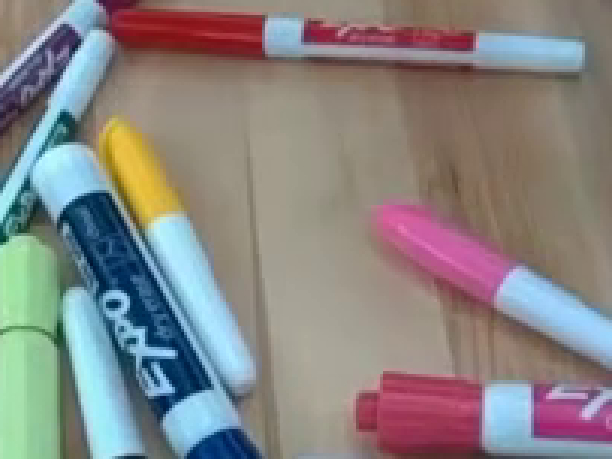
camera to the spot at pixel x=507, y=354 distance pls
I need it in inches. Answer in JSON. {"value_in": 9.2}
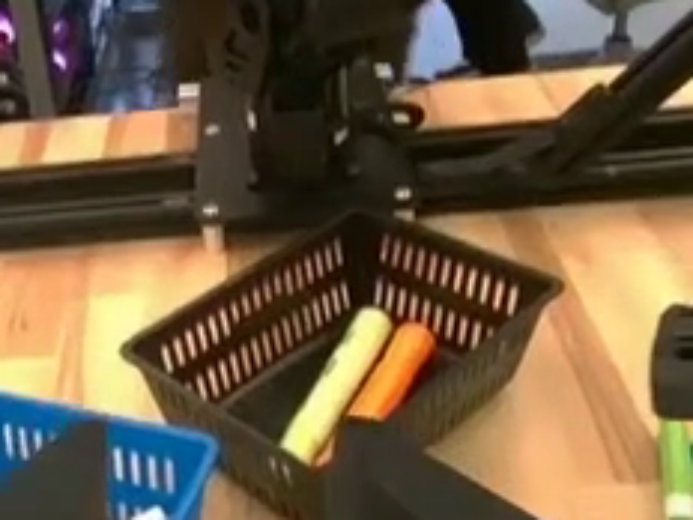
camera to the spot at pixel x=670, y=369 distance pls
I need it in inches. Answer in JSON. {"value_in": 13.1}
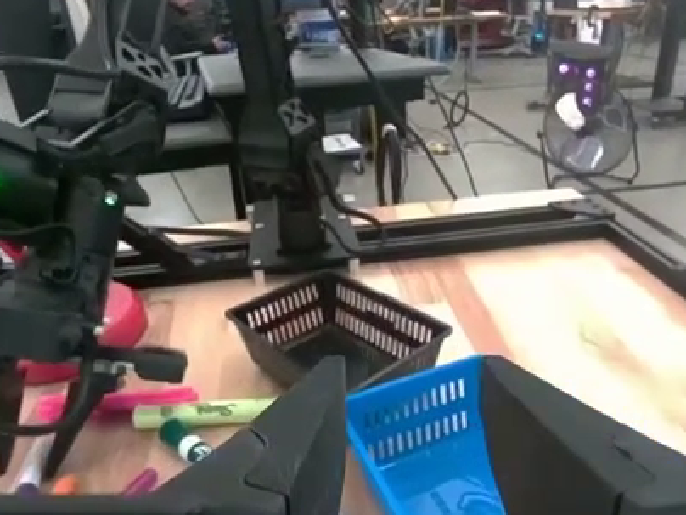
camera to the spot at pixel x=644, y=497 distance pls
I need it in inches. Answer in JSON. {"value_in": 2.1}
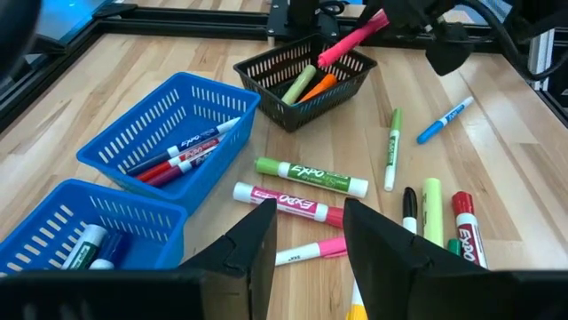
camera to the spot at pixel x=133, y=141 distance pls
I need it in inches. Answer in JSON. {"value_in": 11.9}
